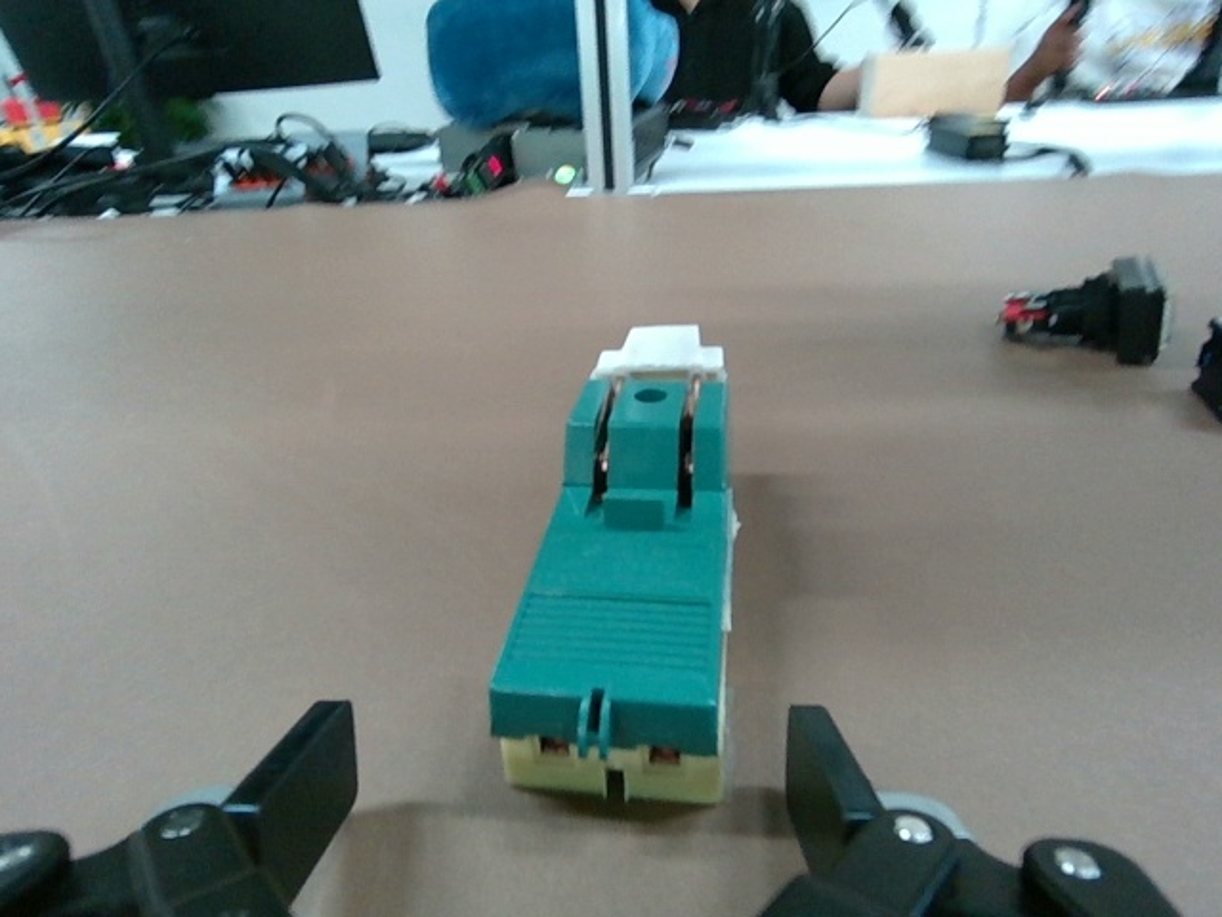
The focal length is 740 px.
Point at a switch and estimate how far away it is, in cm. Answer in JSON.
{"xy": [619, 595], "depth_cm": 15.8}
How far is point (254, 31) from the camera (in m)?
0.929
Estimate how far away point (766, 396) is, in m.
0.308
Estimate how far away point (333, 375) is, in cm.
35.5
